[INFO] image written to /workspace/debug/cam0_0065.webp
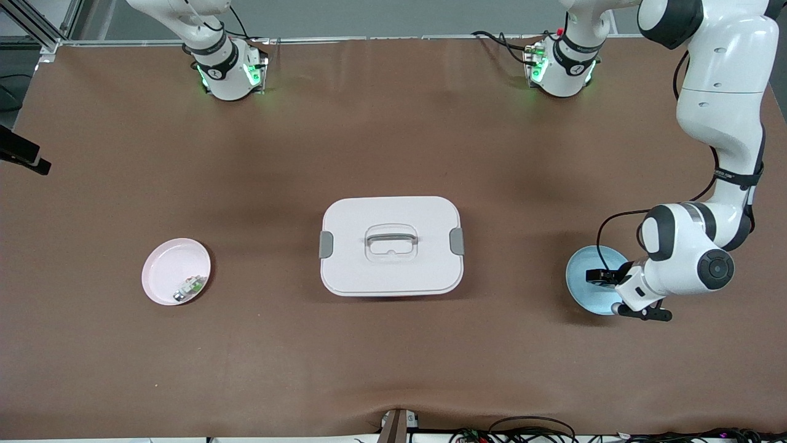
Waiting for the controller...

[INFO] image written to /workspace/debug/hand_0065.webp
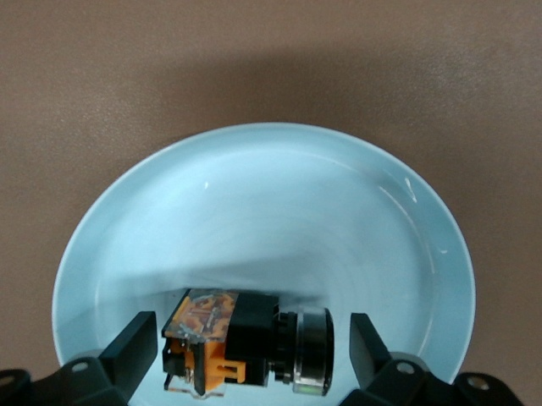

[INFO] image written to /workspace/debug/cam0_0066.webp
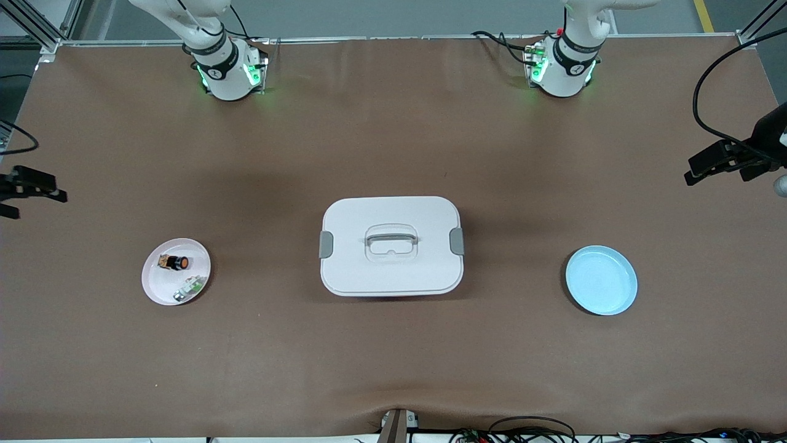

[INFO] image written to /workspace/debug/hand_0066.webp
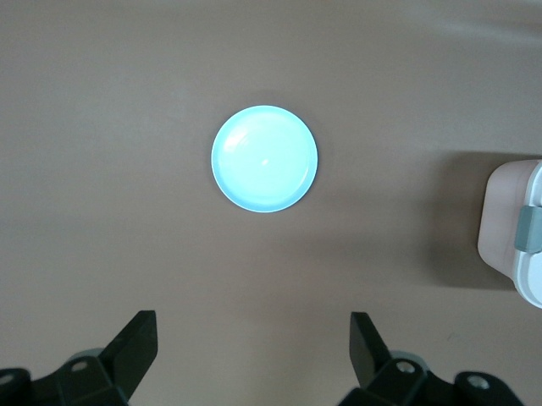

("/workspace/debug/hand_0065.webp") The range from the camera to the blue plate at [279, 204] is 0.144m.
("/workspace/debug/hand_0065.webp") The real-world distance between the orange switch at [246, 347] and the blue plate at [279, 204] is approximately 0.059m.
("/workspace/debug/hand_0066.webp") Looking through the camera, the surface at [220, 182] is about 0.586m away.
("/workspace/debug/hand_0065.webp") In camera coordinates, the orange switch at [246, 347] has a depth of 0.126m.
